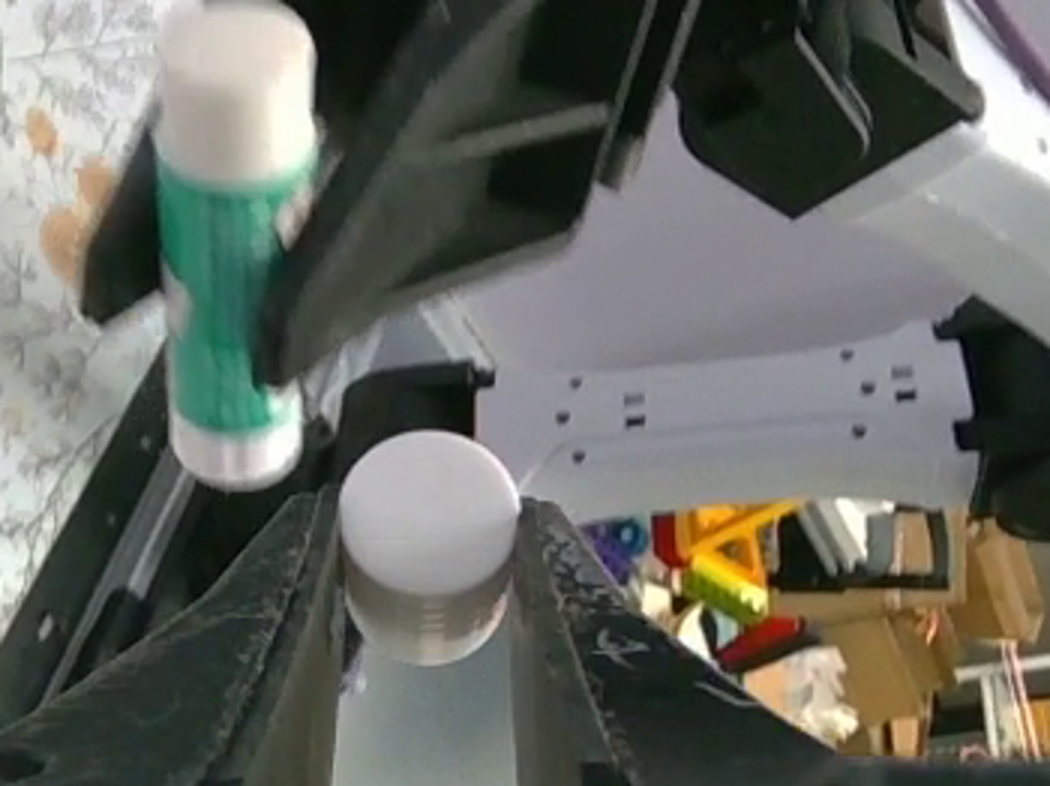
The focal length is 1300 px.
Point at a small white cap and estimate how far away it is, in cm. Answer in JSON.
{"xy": [430, 505], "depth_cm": 13.7}
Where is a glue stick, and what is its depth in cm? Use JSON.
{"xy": [235, 136], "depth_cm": 14.8}
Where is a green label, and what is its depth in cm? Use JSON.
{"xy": [226, 226], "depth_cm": 15.5}
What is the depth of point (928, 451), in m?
0.482
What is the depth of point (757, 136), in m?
0.307
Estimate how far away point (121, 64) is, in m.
0.656
